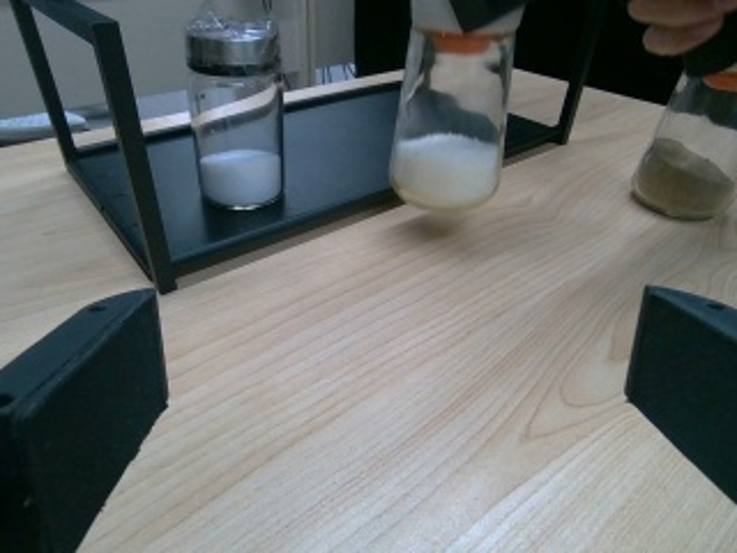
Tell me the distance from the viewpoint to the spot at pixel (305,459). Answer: 20.7 cm.
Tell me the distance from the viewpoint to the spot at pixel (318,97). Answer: 59.7 cm.
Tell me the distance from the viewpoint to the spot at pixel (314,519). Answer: 18.6 cm.
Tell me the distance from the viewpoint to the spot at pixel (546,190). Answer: 44.0 cm.
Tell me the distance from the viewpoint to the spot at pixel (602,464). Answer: 21.5 cm.
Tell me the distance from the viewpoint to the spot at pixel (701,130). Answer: 36.6 cm.
